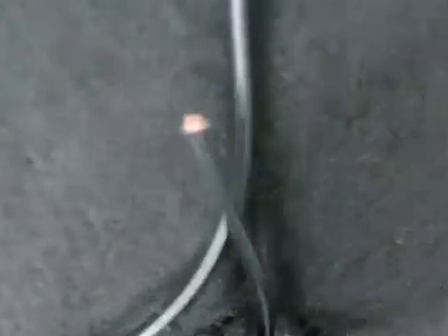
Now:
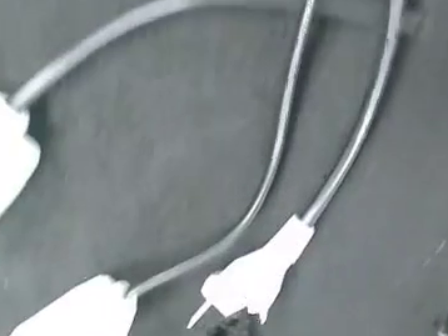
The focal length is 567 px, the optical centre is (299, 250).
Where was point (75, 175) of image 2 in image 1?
out of view
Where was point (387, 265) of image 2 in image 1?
out of view
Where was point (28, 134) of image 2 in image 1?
out of view
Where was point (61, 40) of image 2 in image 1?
out of view
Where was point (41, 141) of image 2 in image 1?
out of view
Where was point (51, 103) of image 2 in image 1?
out of view
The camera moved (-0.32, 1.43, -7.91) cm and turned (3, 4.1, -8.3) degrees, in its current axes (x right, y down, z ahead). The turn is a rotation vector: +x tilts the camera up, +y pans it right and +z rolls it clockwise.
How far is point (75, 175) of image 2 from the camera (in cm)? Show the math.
Same point in image 1: out of view, so can't triangulate
Estimated depth ≈ 18.6 cm
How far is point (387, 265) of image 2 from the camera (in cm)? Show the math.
Same point in image 1: out of view, so can't triangulate
Estimated depth ≈ 19.5 cm
